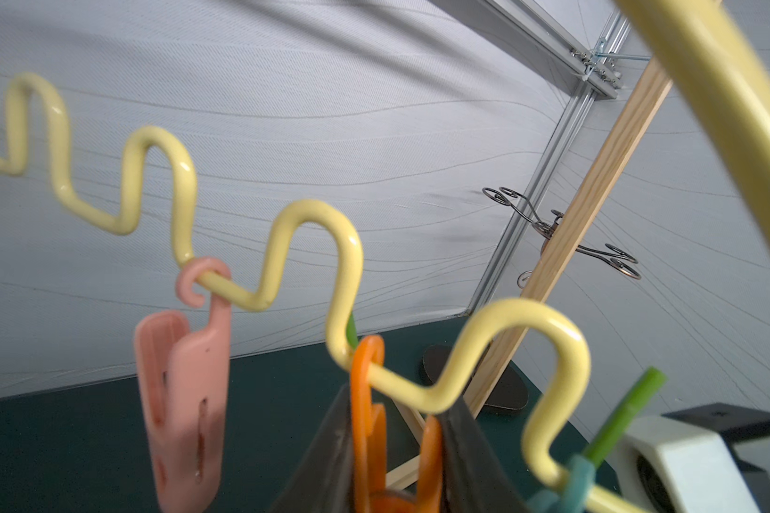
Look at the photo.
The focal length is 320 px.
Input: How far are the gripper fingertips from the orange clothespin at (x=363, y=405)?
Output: Around 2.1 cm
